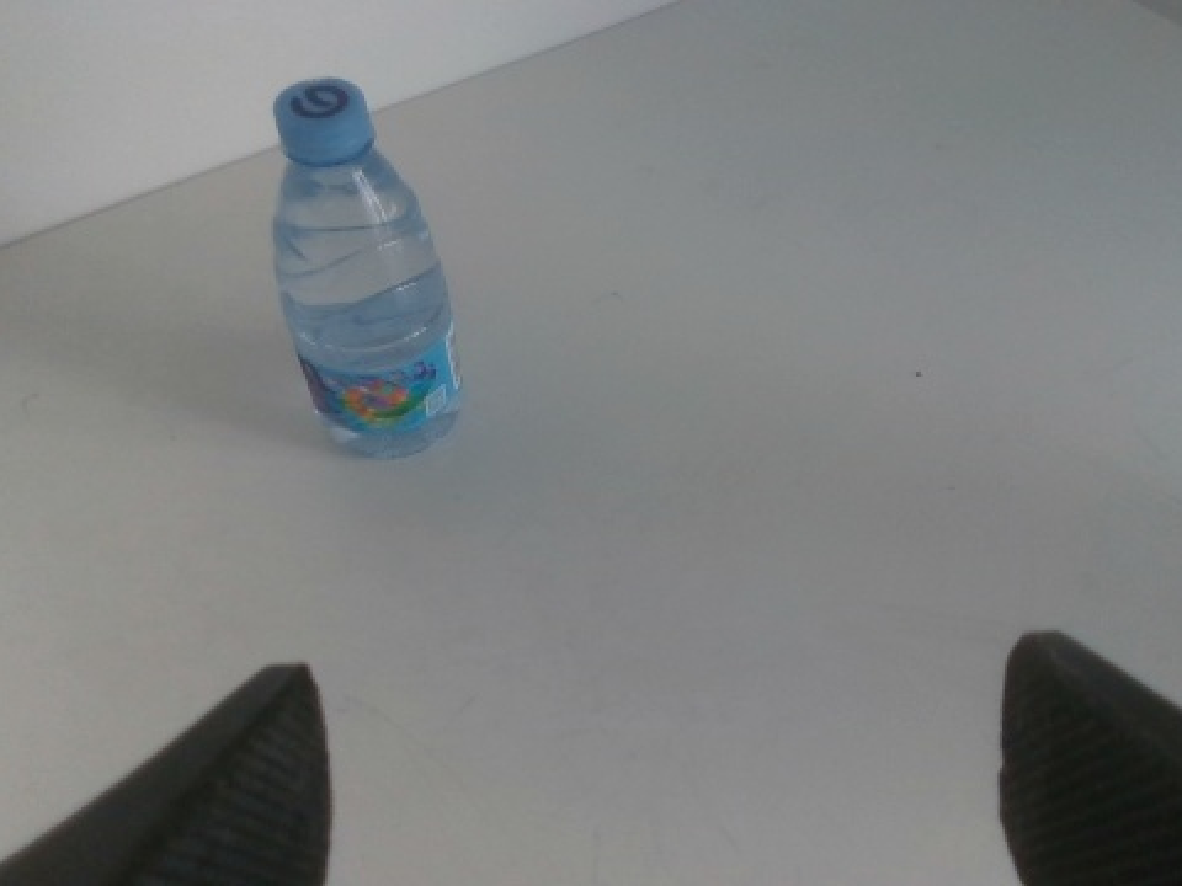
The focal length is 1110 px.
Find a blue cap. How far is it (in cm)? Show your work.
Position in the image: (321, 109)
Opposite edges: (279, 133), (367, 111)
Apparent span = √((367 − 279)² + (133 − 111)²) = 91 px
Real span ≈ 3.1 cm
Depth = focal length × real span / apparent span = 1110 × 3.1 / 91 = 37.8 cm
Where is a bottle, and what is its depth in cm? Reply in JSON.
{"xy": [363, 291], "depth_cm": 41.1}
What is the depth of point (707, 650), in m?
0.42
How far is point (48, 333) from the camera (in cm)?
54.3
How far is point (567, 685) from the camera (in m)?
0.41
